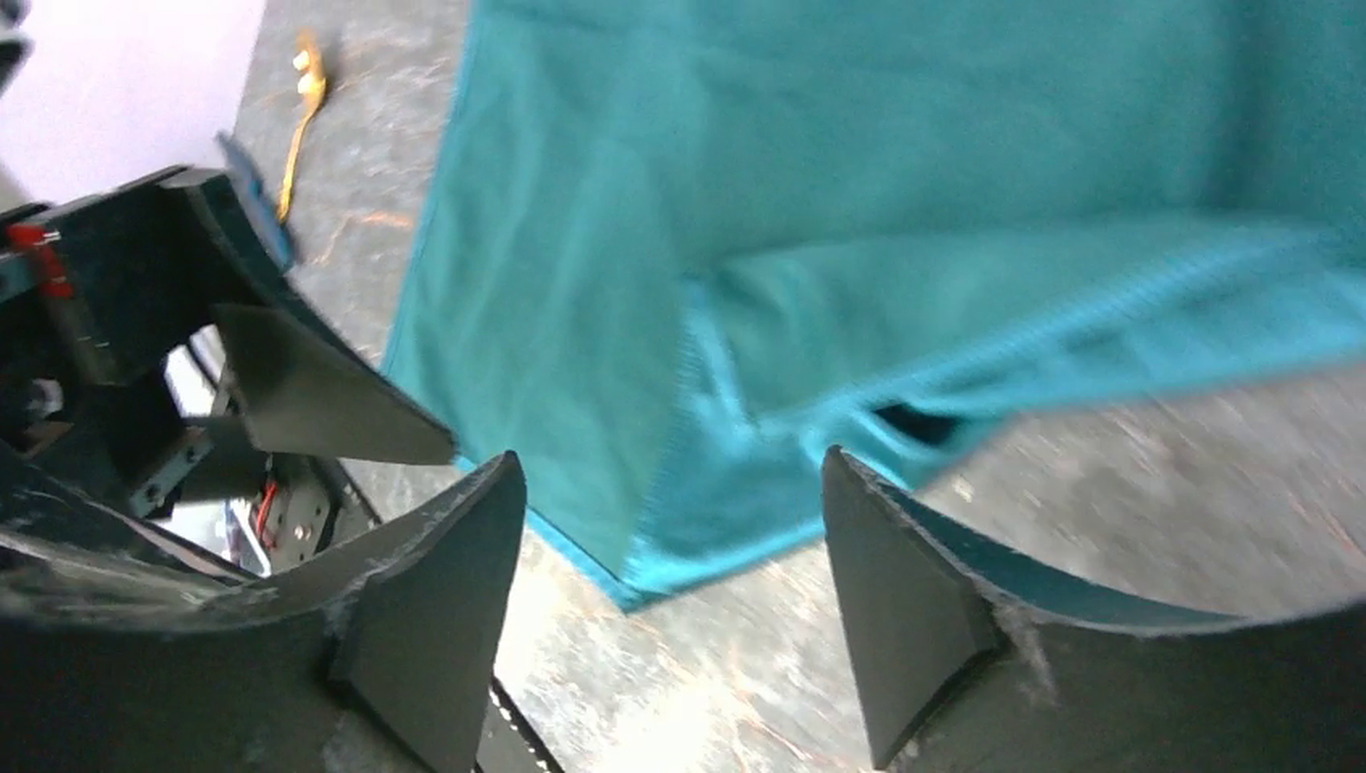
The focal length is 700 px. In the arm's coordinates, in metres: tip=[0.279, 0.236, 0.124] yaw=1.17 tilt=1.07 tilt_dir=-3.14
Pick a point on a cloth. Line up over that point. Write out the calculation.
Cloth: at (817, 224)
Spot straight below the gripper: (871, 451)
Gap right in the image ≈ -0.019 m
Gap up in the image ≈ 0.083 m
Image right, in the arm's axes = (cos(yaw), sin(yaw)) = (cos(1.17), sin(1.17)) = (0.390, 0.921)
Image up, in the arm's axes = (-sin(yaw), cos(yaw)) = (-0.921, 0.390)
Move = gap right × image right + gap up × image up = -0.019 × (0.390, 0.921) + 0.083 × (-0.921, 0.390) = (-0.084, 0.015) m
Target = tip + move = (0.279, 0.236) + (-0.084, 0.015) = (0.195, 0.251) m
Distance to move = √((-0.084)² + 0.015²) = 0.085 m
Lined up already (within 0.02 m)? 0.085 ≥ 0.02, so no
